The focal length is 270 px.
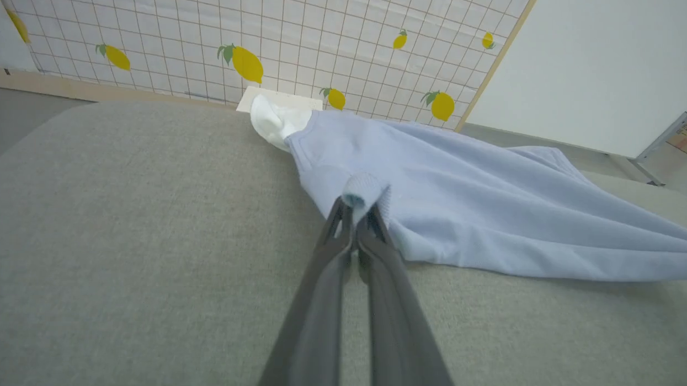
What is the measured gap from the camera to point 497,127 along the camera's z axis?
1061 millimetres

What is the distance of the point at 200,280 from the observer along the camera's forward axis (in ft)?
0.52

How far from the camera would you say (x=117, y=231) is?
17.0 cm

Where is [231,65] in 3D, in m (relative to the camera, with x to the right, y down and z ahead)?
(-0.290, -0.330, 0.685)

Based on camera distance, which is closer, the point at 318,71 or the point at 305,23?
the point at 305,23

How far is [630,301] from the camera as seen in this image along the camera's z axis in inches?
8.92

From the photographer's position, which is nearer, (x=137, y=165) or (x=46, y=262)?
(x=46, y=262)

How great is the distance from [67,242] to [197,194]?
0.08 meters

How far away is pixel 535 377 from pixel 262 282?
17.6cm

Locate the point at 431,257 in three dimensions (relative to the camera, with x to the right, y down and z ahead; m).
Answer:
(0.065, 0.047, 0.201)

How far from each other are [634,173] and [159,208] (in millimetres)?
1822

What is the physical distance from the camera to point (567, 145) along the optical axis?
1160 millimetres

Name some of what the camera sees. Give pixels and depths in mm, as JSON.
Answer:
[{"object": "gridded wall", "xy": [157, 28], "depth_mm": 611}]

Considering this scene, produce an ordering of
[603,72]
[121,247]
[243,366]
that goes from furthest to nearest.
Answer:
[603,72] → [121,247] → [243,366]

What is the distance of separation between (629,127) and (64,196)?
5.641ft

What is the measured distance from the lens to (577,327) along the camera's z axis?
0.19 metres

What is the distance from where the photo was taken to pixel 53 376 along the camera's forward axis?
0.12 m

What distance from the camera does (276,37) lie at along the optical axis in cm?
64.4
